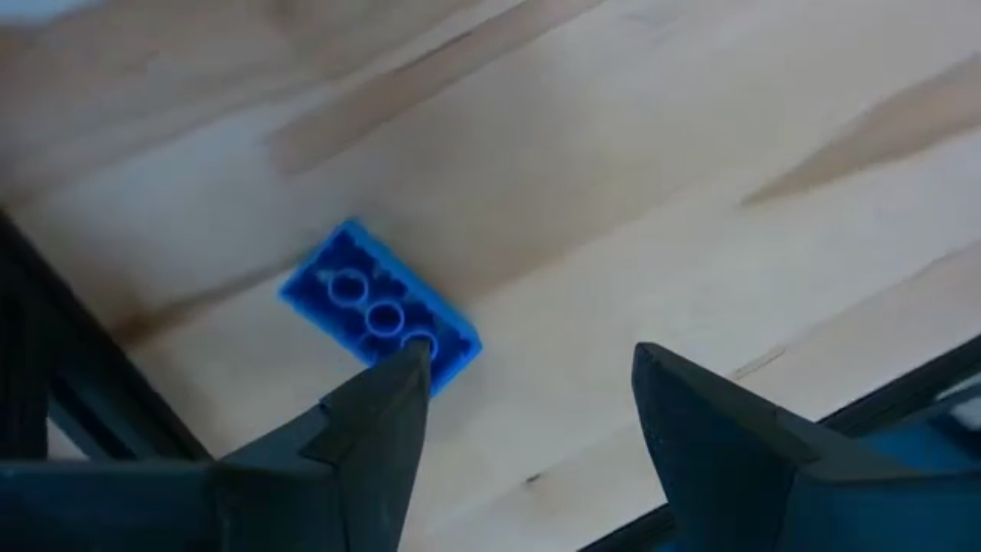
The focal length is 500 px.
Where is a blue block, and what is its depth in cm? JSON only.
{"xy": [359, 293], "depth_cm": 16.8}
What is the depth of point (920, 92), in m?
0.198
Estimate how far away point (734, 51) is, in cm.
18.3
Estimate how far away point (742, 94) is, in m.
0.188
